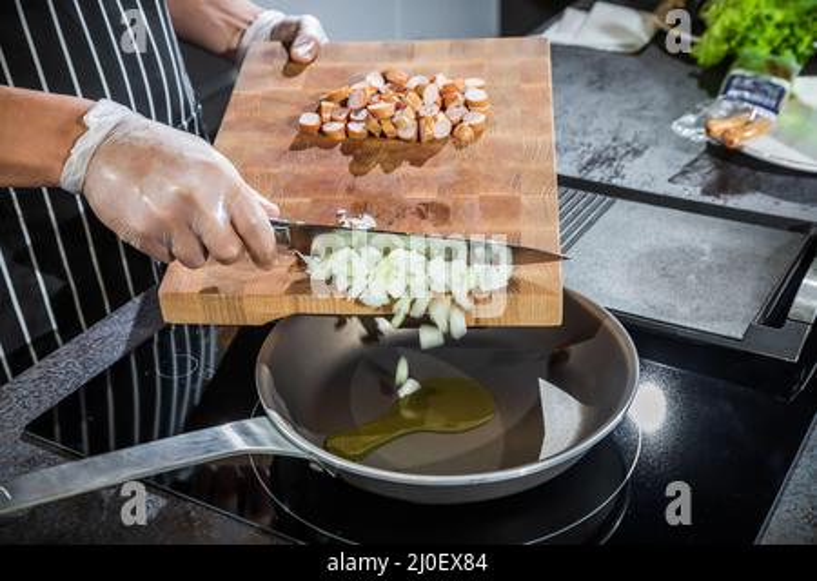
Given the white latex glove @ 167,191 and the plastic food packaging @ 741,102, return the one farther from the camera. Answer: That would be the plastic food packaging.
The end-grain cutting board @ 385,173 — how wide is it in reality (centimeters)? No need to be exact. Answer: Looks like 33 centimeters.
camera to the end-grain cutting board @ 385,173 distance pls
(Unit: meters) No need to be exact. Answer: It's 1.14 meters away.
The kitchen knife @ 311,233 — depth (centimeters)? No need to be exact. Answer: 102 centimeters, roughly.
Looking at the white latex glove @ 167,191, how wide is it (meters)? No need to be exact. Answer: Around 0.09 meters, I'd say.
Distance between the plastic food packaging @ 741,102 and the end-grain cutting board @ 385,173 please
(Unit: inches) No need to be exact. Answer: My estimate is 19 inches.
